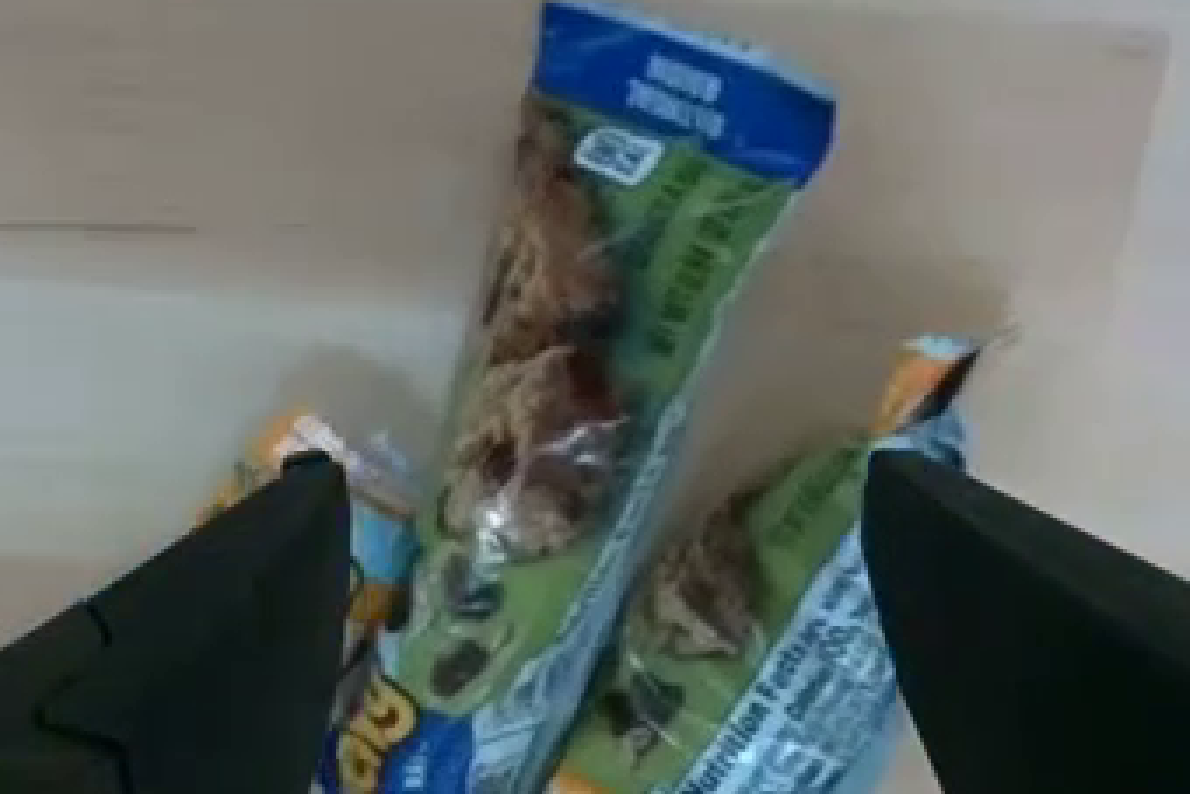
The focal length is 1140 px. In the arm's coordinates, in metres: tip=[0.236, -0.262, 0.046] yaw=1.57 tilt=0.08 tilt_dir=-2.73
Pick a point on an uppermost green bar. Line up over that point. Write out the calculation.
Uppermost green bar: at (600, 397)
Spot straight below the gripper: (620, 403)
Offset right in the image ~ -0.003 m
Offset up in the image ~ 0.001 m
Image right, in the arm's axes = (cos(yaw), sin(yaw)) = (cos(1.57), sin(1.57)) = (0.001, 1.000)
Image up, in the arm's axes = (-sin(yaw), cos(yaw)) = (-1.000, 0.001)
Move = offset right * image right + offset up * image up = -0.003 * (0.001, 1.000) + 0.001 * (-1.000, 0.001) = (-0.001, -0.003) m
Target = tip + move = (0.236, -0.262) + (-0.001, -0.003) = (0.235, -0.265) m
Length of the move = sqrt((-0.001)**2 + (-0.003)**2) = 0.003 m
Lined up already (within 0.02 m)? 0.003 < 0.02, so yes
